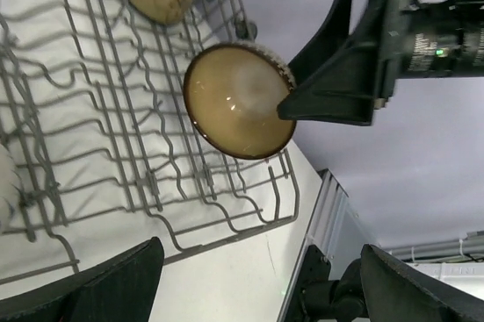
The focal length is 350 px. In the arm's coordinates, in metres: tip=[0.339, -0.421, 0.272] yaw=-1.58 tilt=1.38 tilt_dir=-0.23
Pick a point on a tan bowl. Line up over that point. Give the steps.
Tan bowl: pixel (235, 82)
Where the gripper would land: (54, 300)
Error right in the image: about 0.051 m
Error up in the image: about 0.185 m
Image right, in the arm's axes = (cos(yaw), sin(yaw)) = (cos(-1.58), sin(-1.58)) = (-0.009, -1.000)
Image up, in the arm's axes = (-sin(yaw), cos(yaw)) = (1.000, -0.009)
Move = error right * image right + error up * image up = 0.051 * (-0.009, -1.000) + 0.185 * (1.000, -0.009) = (0.185, -0.053) m
New position = tip + move = (0.339, -0.421) + (0.185, -0.053) = (0.524, -0.474) m
Distance to move = sqrt(0.185^2 + (-0.053)^2) = 0.192 m
Lined up already (within 0.02 m)? 0.192 >= 0.02, so no
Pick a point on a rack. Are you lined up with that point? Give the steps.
Rack: pixel (119, 171)
Where the gripper would land: (54, 300)
Error right in the image: about 0.029 m
Error up in the image: about 0.141 m
Image right, in the arm's axes = (cos(yaw), sin(yaw)) = (cos(-1.58), sin(-1.58)) = (-0.009, -1.000)
Image up, in the arm's axes = (-sin(yaw), cos(yaw)) = (1.000, -0.009)
Move = error right * image right + error up * image up = 0.029 * (-0.009, -1.000) + 0.141 * (1.000, -0.009) = (0.141, -0.030) m
New position = tip + move = (0.339, -0.421) + (0.141, -0.030) = (0.480, -0.451) m
Distance to move = sqrt(0.141^2 + (-0.030)^2) = 0.144 m
Lined up (within 0.02 m)? 0.144 >= 0.02, so no
